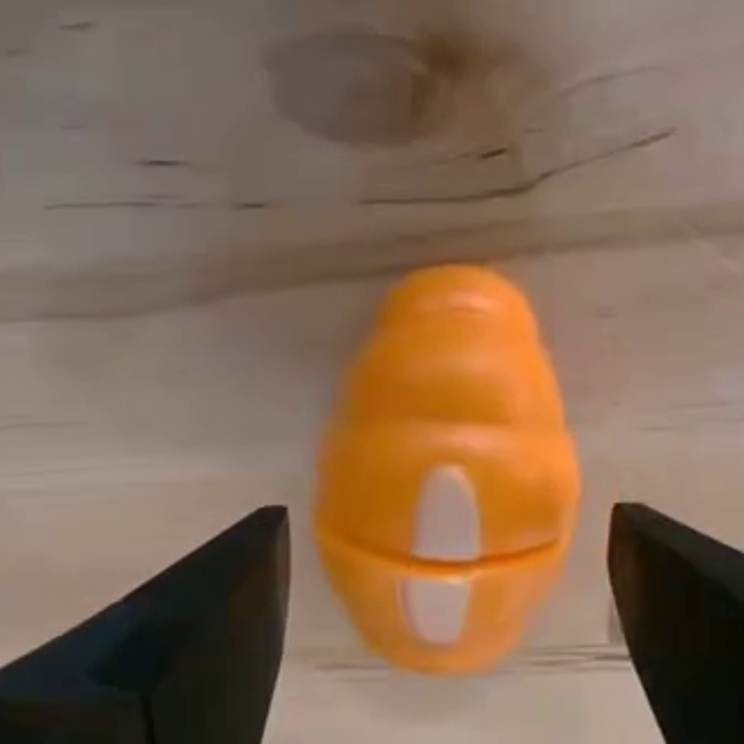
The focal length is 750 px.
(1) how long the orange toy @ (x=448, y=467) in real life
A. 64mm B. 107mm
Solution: A
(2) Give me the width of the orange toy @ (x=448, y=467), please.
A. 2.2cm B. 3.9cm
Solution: B
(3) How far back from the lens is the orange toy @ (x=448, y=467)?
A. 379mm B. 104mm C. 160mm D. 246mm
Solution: B
